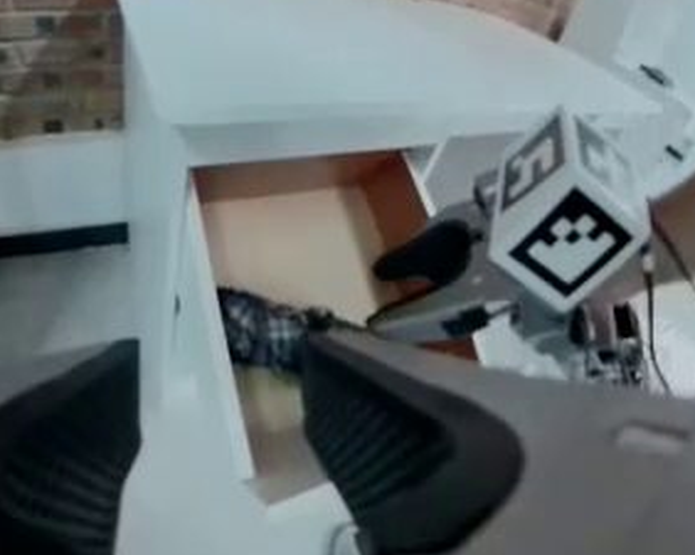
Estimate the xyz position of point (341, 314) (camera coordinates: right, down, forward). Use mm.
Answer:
(-7, 45, 486)

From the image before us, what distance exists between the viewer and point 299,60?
27.4 centimetres

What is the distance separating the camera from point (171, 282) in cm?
37.6

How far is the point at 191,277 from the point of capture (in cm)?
33.0

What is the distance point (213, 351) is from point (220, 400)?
42 mm

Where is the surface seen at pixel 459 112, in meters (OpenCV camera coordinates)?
(0.103, -0.134, 0.313)

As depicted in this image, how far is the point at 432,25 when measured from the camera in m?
0.57

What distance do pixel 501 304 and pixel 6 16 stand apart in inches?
31.91

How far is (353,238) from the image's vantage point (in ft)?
1.70

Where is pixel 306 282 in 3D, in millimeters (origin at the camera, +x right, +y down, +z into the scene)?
(-48, 7, 468)

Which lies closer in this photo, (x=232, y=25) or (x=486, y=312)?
(x=486, y=312)

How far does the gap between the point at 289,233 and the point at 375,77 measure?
0.23m

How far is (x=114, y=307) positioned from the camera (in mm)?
794

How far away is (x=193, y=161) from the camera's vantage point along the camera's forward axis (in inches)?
10.31

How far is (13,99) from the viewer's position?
0.47 m

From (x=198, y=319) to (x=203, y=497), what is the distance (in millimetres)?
551

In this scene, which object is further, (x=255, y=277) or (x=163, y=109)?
(x=255, y=277)

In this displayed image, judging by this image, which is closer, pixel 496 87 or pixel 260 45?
pixel 260 45

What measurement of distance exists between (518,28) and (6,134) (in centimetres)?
143.3

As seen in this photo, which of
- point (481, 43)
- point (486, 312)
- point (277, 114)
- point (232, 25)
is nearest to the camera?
point (277, 114)

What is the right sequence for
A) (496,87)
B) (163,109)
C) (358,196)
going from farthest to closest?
1. (358,196)
2. (496,87)
3. (163,109)

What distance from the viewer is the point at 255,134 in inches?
10.57

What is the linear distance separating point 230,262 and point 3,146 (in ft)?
2.05
